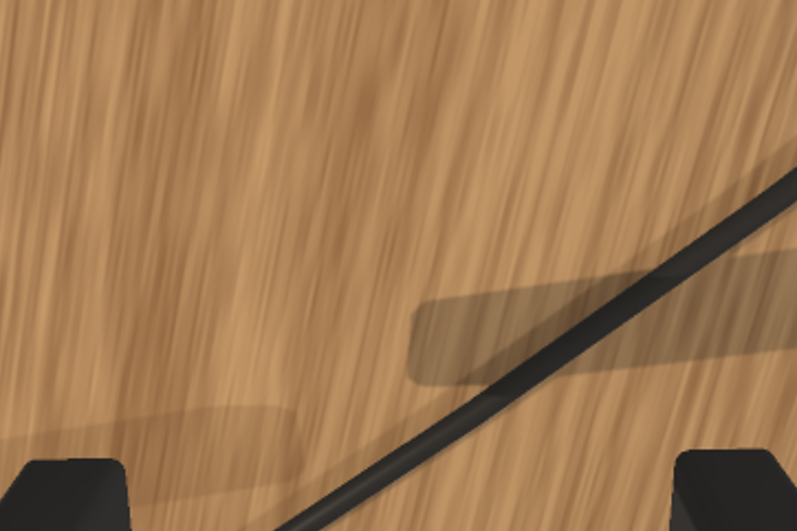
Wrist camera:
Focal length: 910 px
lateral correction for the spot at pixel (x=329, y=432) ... Left 1 cm.
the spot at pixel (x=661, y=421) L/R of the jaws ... Right.
